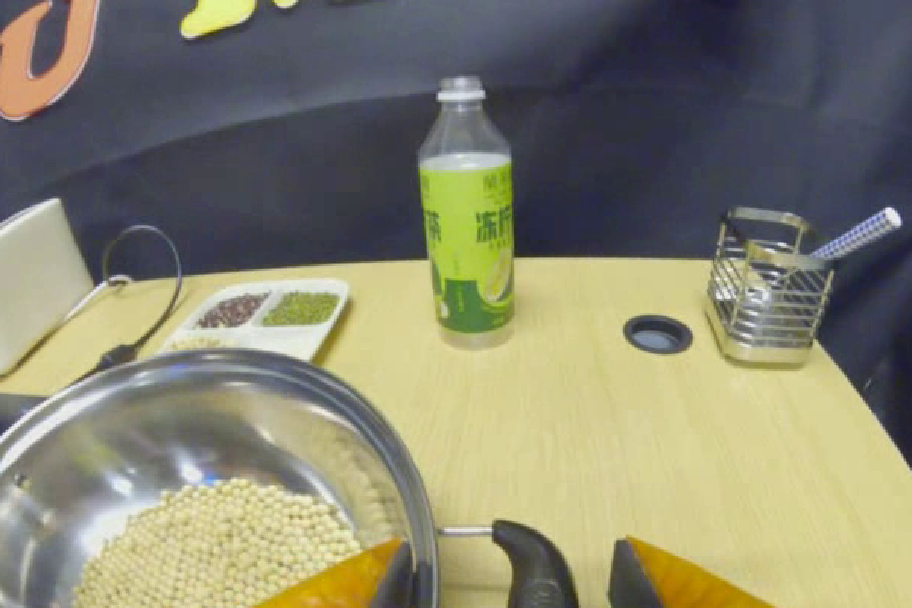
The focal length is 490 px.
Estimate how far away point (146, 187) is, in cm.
51.1
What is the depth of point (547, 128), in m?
0.517
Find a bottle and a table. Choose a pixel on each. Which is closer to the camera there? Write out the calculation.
Bottle: pixel (464, 213), depth ≈ 30.2 cm
Table: pixel (658, 471), depth ≈ 26.1 cm
Comparison: 26.1 < 30.2
Closer: table
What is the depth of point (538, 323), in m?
0.395
